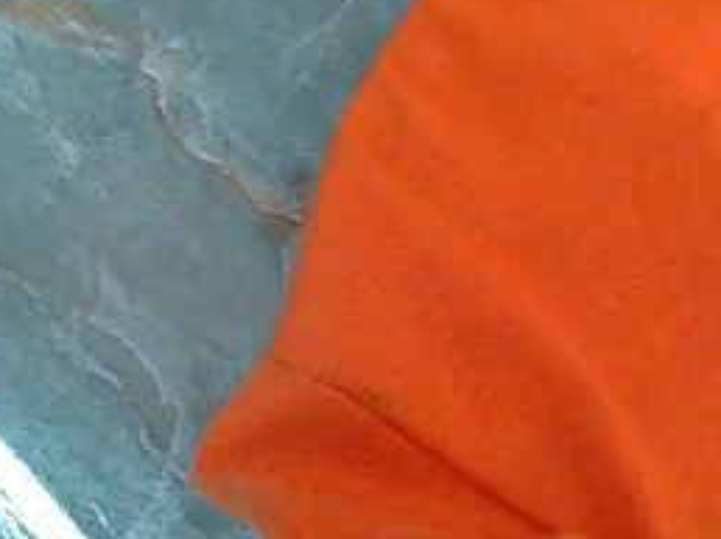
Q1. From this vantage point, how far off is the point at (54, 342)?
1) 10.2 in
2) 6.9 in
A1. 2

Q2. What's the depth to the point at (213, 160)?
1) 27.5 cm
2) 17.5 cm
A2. 2

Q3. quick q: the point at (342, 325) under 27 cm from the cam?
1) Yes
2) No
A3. 1

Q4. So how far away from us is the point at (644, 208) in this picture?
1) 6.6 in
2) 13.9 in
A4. 1

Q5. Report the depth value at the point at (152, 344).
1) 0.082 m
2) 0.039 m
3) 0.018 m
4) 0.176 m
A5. 4

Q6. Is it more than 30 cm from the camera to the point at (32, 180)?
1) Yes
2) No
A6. 2

